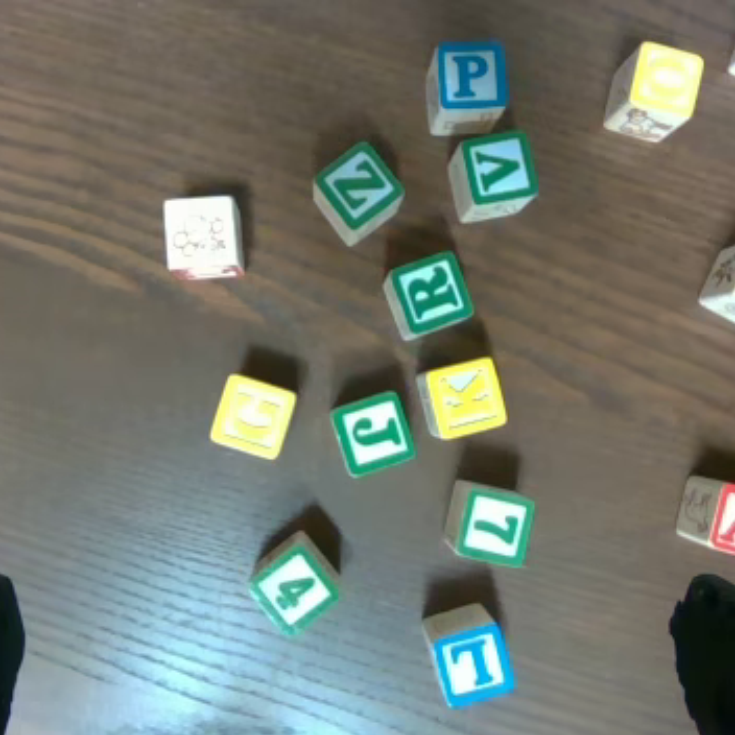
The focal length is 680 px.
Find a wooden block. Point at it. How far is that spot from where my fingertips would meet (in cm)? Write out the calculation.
Where the fingertips would meet: at (335, 616), depth ≈ 9.5 cm
Wooden block: at (293, 581), depth ≈ 28.7 cm
Forward = object depth - fingertip depth = 28.7 - 9.5 = 19.2 cm
Right of the fingertips ≈ -2.0 cm
Down from the fingertips ≈ 5.3 cm
Distance = √(forward² + right² + down²) = √(19.2² + (-2.0)² + 5.3²) = 20.0 cm
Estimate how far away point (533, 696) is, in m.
0.320
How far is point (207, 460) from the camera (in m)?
0.317
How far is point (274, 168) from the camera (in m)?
0.323
